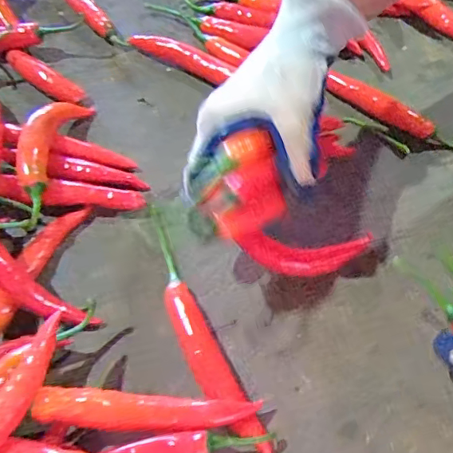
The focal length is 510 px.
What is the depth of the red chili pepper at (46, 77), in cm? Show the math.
Edge pixels: (6, 53), (82, 103)
Physical size ≈ 8.1 cm
Size in pixels = √((82 - 6)² + (103 - 53)²) = 91 px
Distance = focal length × physical size / size in pixels = 510 × 8.1 / 91 = 45.4 cm
